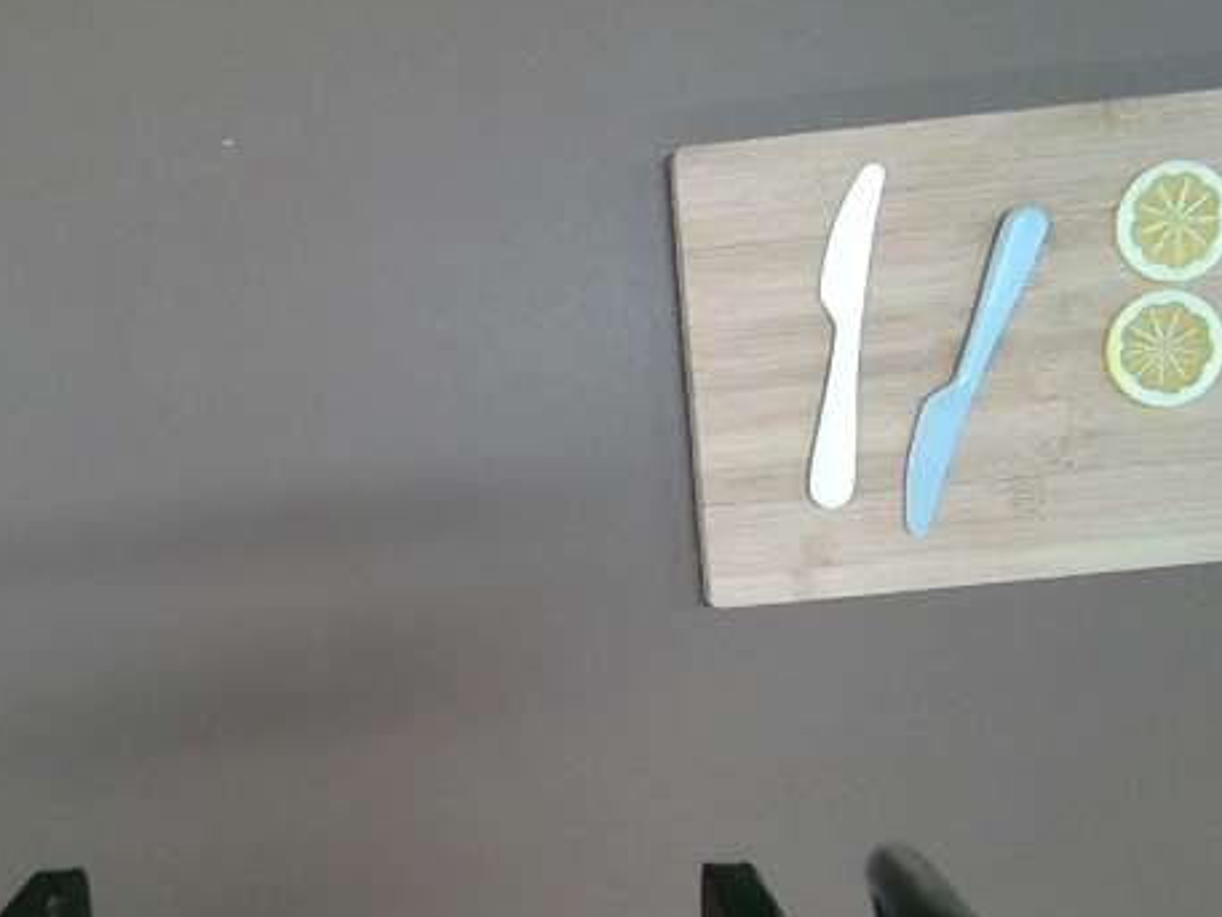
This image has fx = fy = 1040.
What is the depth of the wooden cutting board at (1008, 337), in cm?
52.9
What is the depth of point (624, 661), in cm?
55.9
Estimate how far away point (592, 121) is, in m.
0.530
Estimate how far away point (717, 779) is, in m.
0.564
